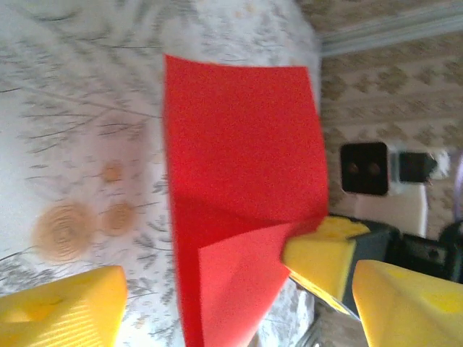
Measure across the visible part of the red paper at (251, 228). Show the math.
Actual size ≈ 14.7 cm
Opposite edges: (238, 67), (259, 320)
Size in the image = √((259 − 238)² + (320 − 67)²) = 254 px
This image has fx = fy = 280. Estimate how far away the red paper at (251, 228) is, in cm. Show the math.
Distance = focal length × actual size ÷ size in the image = 280 × 14.7 ÷ 254 = 16.2 cm
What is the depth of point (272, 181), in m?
0.161
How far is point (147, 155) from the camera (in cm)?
25.4
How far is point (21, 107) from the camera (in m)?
0.170
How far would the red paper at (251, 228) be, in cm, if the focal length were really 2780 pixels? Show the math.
Distance = focal length × actual size ÷ size in the image = 2780 × 14.7 ÷ 254 = 160.9 cm
